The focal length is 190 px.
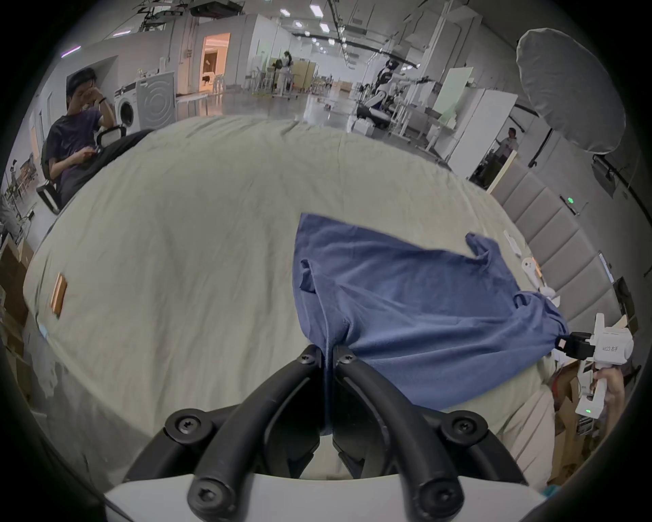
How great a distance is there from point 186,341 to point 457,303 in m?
0.439

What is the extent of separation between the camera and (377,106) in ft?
9.841

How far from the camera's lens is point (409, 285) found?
0.308 m

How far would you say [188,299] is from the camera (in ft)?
0.701

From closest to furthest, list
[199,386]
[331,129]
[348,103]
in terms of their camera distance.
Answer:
[199,386] < [331,129] < [348,103]

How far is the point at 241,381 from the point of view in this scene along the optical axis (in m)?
0.178

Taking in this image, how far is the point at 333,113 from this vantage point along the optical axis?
131.67 inches

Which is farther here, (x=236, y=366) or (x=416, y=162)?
(x=416, y=162)

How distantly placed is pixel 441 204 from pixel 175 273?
0.734 m

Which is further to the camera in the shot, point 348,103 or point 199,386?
point 348,103

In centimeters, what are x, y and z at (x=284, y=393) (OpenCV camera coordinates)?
(-1.6, 5.2, 6.4)

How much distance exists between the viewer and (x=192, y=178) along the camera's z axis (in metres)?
0.358

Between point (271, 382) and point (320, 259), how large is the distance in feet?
0.752

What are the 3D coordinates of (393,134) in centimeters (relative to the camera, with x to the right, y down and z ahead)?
(131.5, -251.7, 313.0)

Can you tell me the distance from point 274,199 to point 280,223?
0.070 meters

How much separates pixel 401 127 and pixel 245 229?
4.527 metres

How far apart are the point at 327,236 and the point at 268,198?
0.151 meters

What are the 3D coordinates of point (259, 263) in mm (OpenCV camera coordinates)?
(-97, 3, 273)

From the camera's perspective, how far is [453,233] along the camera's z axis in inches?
18.71

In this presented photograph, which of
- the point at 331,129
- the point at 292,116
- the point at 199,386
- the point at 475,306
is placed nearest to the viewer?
the point at 199,386

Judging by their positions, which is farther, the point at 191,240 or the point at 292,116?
the point at 292,116

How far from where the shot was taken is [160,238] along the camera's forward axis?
0.818 ft

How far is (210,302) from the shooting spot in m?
0.221
